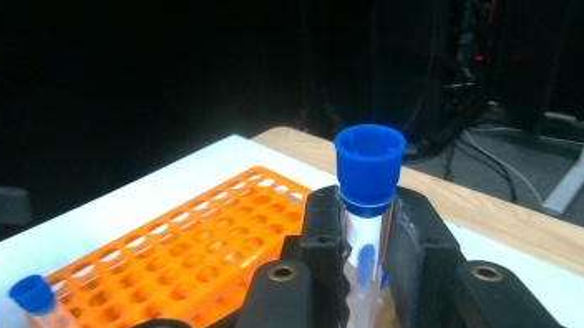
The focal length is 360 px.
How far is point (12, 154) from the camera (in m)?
0.878
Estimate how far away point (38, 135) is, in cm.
91.1
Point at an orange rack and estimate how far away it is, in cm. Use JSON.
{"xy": [171, 272], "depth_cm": 29.0}
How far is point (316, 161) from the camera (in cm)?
54.5
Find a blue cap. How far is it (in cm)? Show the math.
Pixel: (32, 294)
Edge pixels: (20, 281), (49, 310)
Apparent span = sqrt((49 - 20)^2 + (310 - 281)^2) = 41 px
Real span: about 2.2 cm
Depth = focal length * real span / apparent span = 360 * 2.2 / 41 = 19.3 cm
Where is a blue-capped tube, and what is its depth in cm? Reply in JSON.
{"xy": [370, 144], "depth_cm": 7.8}
